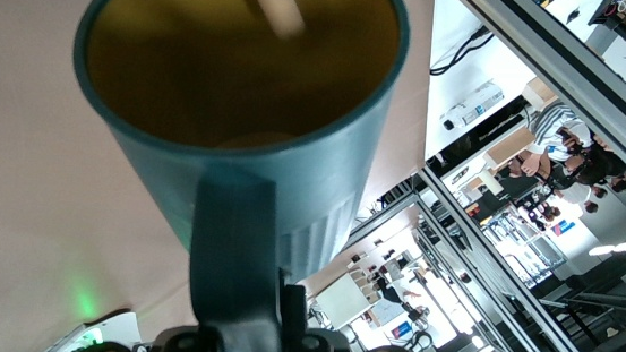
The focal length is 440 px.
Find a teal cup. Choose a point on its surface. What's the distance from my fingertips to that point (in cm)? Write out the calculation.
Where the fingertips would meet: pixel (257, 325), depth ~ 16.4 cm
Teal cup: pixel (248, 129), depth ~ 19.2 cm
Ahead = object depth - fingertip depth = 19.2 - 16.4 = 2.8 cm
Right of the fingertips ~ -0.6 cm
Down from the fingertips ~ -7.5 cm
Straight-line distance = sqrt(ahead**2 + right**2 + down**2) = sqrt(2.8**2 + (-0.6)**2 + (-7.5)**2) = 8.0 cm
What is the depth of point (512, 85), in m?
1.496
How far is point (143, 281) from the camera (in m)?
1.024
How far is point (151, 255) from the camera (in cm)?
92.0
